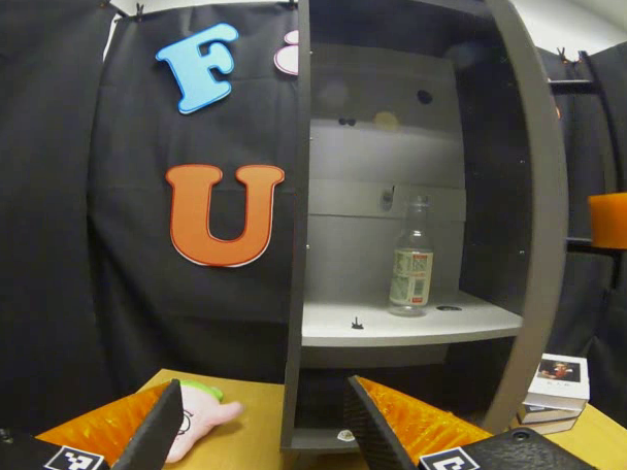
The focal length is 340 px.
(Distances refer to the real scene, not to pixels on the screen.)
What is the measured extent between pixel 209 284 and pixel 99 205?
1.384 feet

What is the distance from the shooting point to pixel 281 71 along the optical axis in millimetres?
895

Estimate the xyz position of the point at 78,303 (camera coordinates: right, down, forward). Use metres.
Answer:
(-0.657, 0.222, 0.742)

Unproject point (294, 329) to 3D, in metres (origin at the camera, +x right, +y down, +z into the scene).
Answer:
(-0.021, 0.128, 0.378)

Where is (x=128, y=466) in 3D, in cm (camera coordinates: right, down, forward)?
(-5.2, 7.8, 6.2)

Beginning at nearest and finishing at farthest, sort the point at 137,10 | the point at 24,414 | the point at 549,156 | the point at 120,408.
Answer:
1. the point at 120,408
2. the point at 549,156
3. the point at 24,414
4. the point at 137,10

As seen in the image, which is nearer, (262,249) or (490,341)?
(490,341)

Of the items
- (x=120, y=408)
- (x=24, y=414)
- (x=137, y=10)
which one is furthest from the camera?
(x=137, y=10)

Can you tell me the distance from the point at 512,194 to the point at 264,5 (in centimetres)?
107.1

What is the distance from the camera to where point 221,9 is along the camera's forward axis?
88.5cm

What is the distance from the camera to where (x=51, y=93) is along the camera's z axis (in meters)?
0.601

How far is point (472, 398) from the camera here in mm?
500

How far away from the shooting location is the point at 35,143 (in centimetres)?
58.9

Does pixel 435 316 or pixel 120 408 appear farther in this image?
pixel 435 316

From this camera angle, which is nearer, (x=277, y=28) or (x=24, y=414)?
(x=24, y=414)

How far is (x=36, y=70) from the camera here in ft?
1.744

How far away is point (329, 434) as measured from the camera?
1.337ft

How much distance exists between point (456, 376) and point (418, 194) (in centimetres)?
44.1

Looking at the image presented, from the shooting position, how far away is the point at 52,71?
584 mm

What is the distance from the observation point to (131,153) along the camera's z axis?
81.7 cm

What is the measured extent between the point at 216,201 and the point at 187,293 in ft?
0.945

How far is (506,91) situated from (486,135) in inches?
4.80

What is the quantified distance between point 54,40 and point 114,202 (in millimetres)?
613
